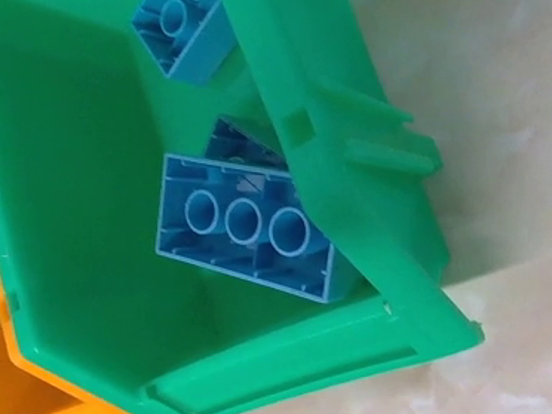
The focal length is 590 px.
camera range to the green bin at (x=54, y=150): 21cm
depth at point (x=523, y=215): 17cm
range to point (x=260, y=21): 13cm
